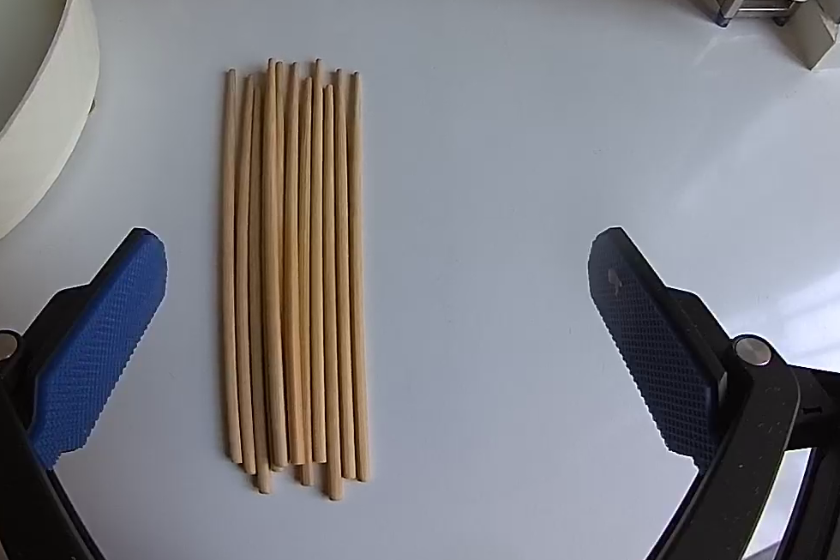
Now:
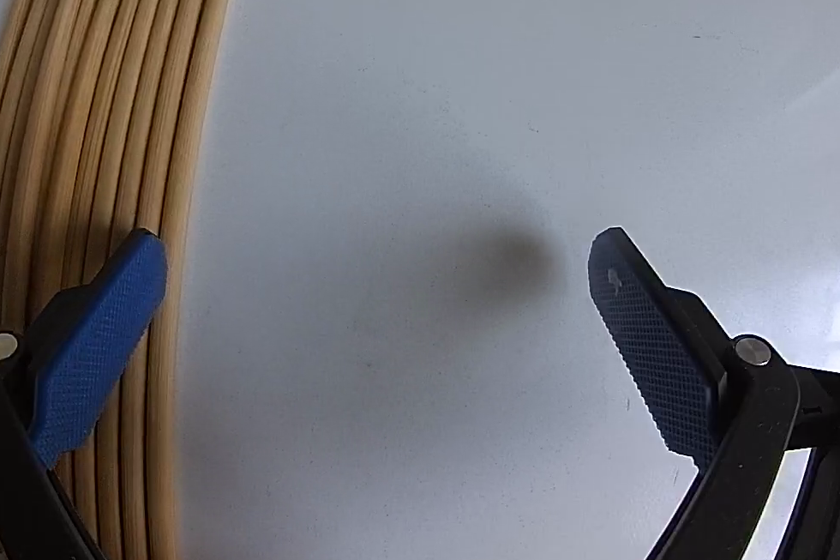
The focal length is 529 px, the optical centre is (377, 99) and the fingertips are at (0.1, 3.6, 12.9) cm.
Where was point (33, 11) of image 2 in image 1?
[243, 170]
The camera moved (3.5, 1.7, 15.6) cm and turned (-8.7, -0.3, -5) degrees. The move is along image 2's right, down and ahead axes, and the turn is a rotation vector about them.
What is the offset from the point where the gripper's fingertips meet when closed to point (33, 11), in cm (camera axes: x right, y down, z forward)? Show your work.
Match in image 1: (243, 170)
Lens distortion: too large to triangulate
Estimated depth ≈ 14.6 cm
Right of the camera ≈ -11.4 cm
Down from the camera ≈ -2.9 cm
Offset = (right, down, depth) - fingertips = (-11.4, -2.9, 14.6) - (0.1, 3.6, 12.9) = (-11.5, -6.5, 1.7) cm
Between the fingers? no
